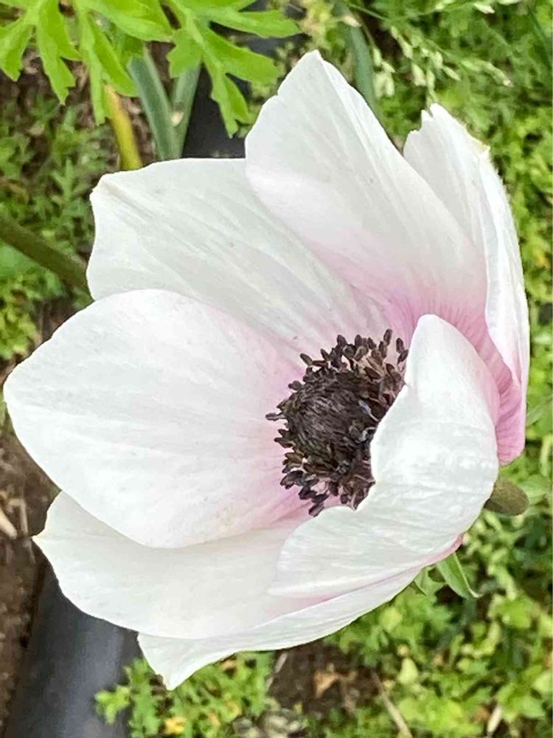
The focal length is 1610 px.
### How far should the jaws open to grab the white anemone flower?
about 73 mm

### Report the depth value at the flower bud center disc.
about 204 mm

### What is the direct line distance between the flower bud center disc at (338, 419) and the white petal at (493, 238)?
about 42 mm

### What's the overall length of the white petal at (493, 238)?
about 39 mm

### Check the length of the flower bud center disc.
about 25 mm

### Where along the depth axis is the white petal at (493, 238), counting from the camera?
about 171 mm

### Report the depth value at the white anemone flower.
about 203 mm

